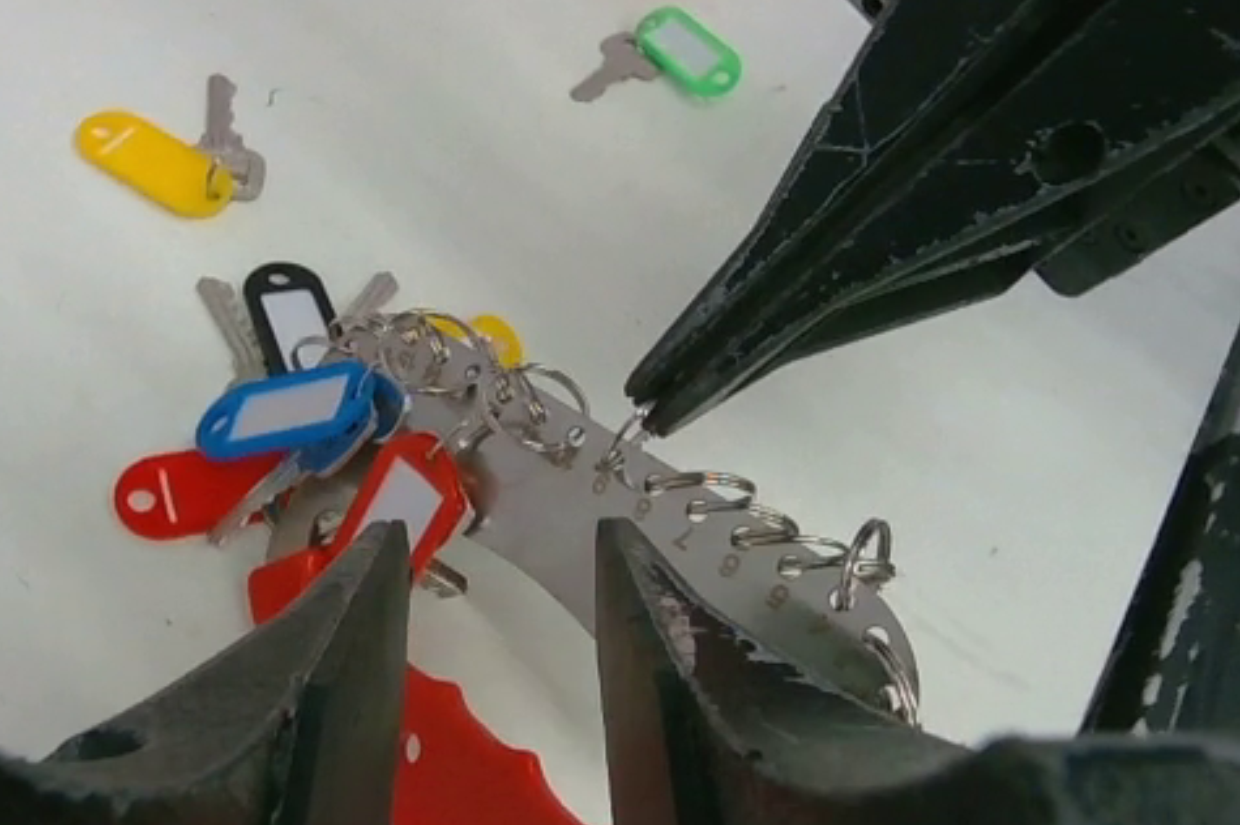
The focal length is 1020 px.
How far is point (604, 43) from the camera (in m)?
0.39
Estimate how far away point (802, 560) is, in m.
0.17
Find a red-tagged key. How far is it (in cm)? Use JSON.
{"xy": [170, 494], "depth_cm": 23.7}
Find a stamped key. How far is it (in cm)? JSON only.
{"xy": [622, 58], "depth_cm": 39.1}
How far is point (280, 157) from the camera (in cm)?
31.0
